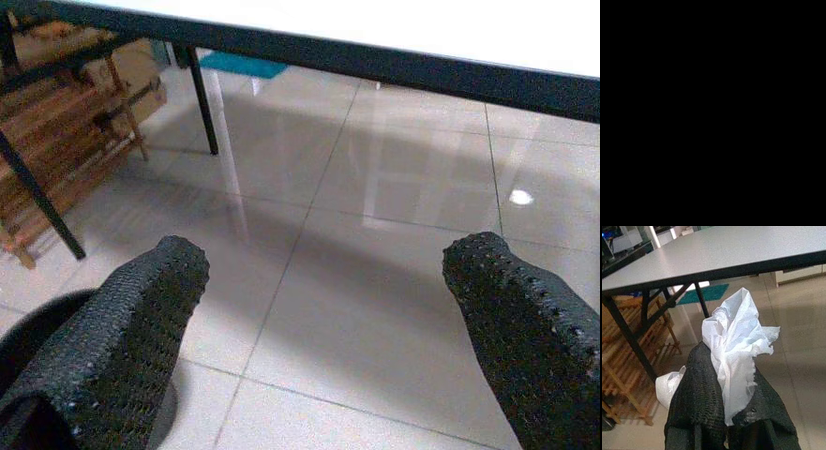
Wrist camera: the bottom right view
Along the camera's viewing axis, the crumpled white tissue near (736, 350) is 7 cm out.
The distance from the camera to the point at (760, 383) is 7 cm.
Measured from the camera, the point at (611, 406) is 99 cm away.
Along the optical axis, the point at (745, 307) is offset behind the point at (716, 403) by 3 cm.
